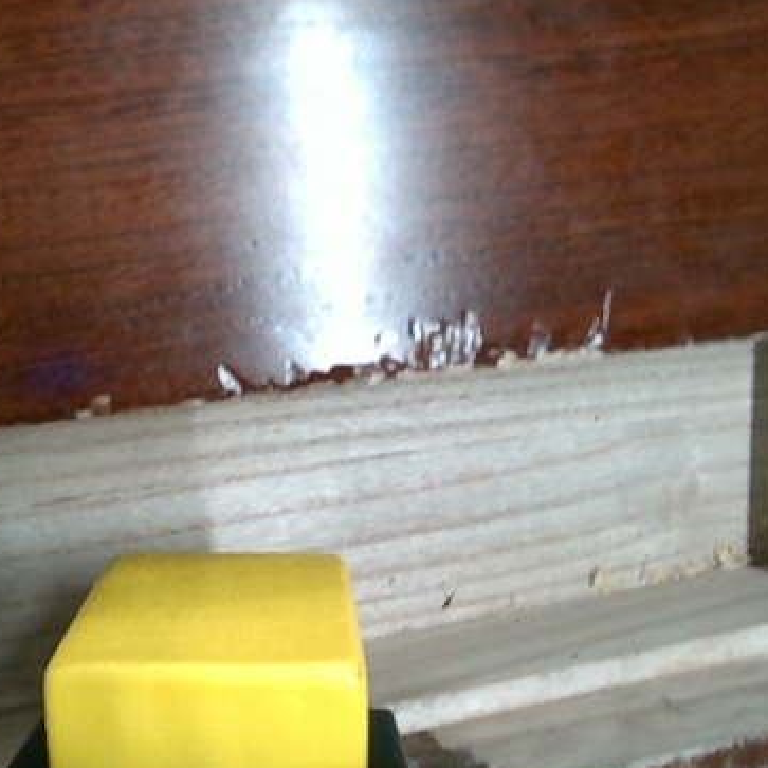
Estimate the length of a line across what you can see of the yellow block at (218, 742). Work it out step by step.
Real size ~ 5.0 cm
Opposite edges: (49, 742), (367, 742)
Size in pixels = 367 - 49 = 318 px
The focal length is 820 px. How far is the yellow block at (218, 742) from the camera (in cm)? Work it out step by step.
Depth = focal length * real size / size in pixels = 820 * 5.0 / 318 = 12.9 cm
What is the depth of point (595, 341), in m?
0.15
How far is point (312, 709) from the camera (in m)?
0.13
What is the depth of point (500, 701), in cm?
21.9
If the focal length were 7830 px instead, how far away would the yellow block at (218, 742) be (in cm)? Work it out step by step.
Depth = focal length * real size / size in pixels = 7830 * 5.0 / 318 = 123.1 cm
